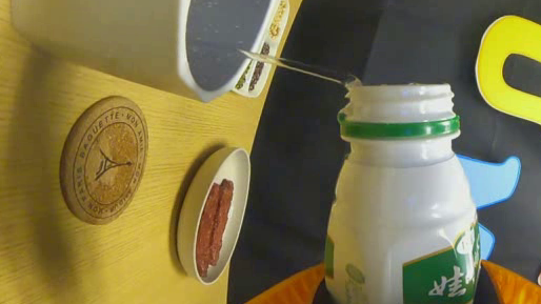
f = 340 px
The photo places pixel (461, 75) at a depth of 660 mm.
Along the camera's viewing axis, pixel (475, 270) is 94 mm out.
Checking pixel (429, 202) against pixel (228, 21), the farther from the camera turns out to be pixel (228, 21).
